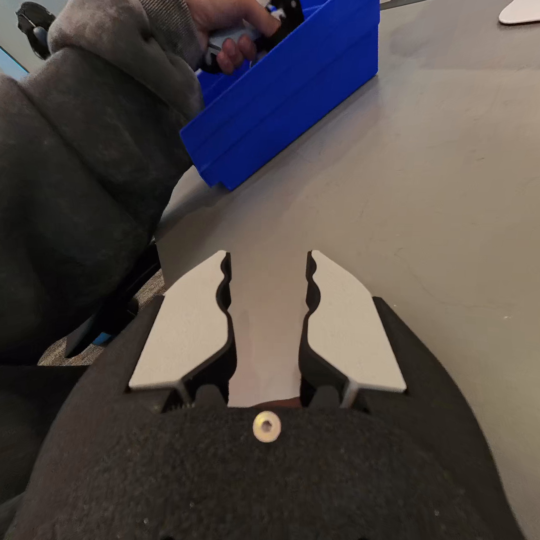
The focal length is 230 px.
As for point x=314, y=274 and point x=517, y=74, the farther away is point x=517, y=74.
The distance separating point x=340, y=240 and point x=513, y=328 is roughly 12 centimetres.
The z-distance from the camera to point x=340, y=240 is 21 centimetres.
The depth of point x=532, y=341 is 12 centimetres.
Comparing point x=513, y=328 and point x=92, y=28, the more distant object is point x=92, y=28.
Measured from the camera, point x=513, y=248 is 14 centimetres away.
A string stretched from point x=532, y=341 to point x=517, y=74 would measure 25 centimetres.
